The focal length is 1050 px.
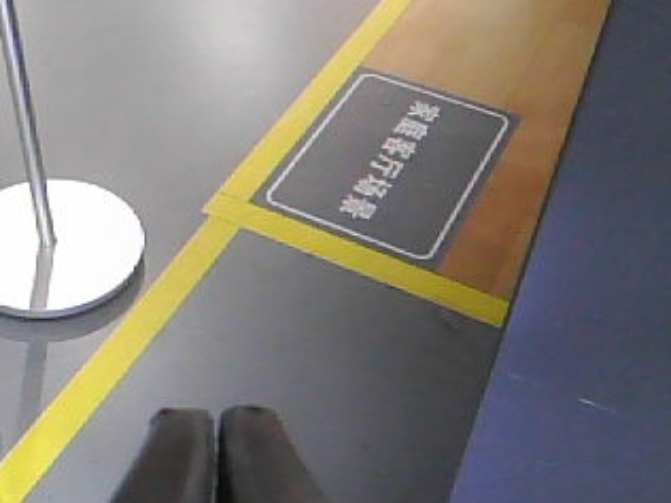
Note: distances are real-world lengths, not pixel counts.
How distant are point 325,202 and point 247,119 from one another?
9.84 inches

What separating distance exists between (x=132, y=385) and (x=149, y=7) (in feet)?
3.221

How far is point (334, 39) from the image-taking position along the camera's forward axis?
6.693ft

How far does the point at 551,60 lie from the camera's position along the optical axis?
204.5cm

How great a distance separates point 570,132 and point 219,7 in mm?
1612

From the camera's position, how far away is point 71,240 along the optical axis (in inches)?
59.12

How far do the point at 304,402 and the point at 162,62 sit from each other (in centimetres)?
83.2

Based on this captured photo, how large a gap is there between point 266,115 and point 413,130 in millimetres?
254

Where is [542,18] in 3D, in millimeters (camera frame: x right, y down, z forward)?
(409, -469, 2157)

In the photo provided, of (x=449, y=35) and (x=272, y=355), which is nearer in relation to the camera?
(x=272, y=355)

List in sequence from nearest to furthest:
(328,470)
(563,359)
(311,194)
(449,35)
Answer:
(563,359) → (328,470) → (311,194) → (449,35)

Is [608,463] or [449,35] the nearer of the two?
[608,463]

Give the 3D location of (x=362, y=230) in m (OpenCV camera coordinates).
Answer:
(0.040, -0.034, 1.638)

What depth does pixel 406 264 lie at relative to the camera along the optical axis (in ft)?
5.203

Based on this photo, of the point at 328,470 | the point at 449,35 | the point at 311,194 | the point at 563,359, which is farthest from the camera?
the point at 449,35

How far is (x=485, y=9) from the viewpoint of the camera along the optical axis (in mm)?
2168

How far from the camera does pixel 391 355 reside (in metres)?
1.452

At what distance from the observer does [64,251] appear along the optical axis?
4.877 ft

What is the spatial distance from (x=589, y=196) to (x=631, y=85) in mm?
73

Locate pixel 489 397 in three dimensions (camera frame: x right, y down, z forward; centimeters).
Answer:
(10.1, 9.7, 72.3)

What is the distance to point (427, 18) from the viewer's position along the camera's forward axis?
6.961 feet

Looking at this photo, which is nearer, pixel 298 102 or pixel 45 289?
pixel 45 289

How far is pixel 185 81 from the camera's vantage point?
1.892m
